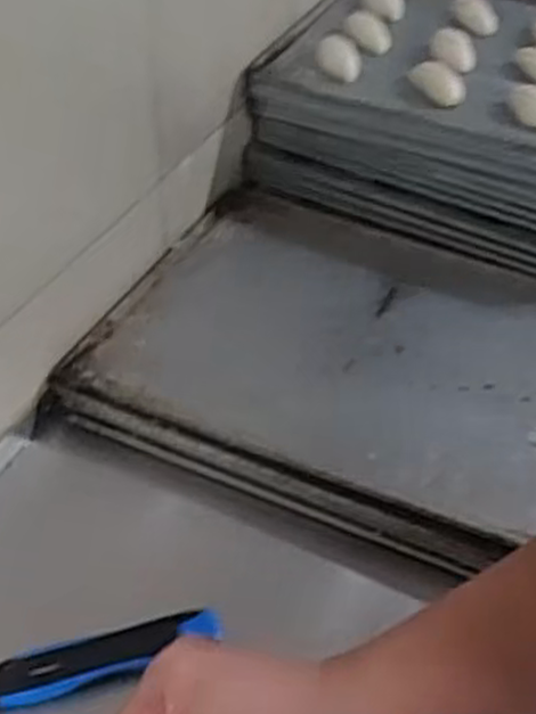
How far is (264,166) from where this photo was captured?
99.5cm

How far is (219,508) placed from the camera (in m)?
0.730

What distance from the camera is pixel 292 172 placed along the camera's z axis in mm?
986

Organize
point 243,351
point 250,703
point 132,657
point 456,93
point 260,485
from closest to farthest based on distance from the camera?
point 250,703, point 132,657, point 260,485, point 243,351, point 456,93

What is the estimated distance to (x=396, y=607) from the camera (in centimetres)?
66.2

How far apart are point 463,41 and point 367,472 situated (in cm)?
55.9

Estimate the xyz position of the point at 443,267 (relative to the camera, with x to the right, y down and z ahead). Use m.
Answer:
(0.184, -0.095, 0.899)

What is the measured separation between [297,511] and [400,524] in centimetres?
8.4

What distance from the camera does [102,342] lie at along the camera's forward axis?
2.635ft

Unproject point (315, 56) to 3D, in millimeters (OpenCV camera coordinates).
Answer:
(52, -333, 934)

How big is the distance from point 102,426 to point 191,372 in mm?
88

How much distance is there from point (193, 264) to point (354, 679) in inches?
20.50

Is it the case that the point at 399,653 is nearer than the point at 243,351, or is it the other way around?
the point at 399,653

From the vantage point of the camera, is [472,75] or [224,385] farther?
[472,75]

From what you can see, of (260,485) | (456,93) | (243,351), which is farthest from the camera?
(456,93)

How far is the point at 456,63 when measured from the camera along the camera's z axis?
93.7 centimetres

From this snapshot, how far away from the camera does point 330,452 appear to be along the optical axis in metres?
0.698

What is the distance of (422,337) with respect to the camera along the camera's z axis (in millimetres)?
821

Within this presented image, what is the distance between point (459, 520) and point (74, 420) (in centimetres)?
34.1

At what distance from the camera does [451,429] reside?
2.407ft

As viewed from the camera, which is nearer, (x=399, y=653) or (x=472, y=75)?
(x=399, y=653)

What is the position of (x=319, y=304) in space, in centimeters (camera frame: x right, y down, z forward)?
(5.1, -5.2, 85.2)

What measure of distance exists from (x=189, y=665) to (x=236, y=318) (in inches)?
16.82
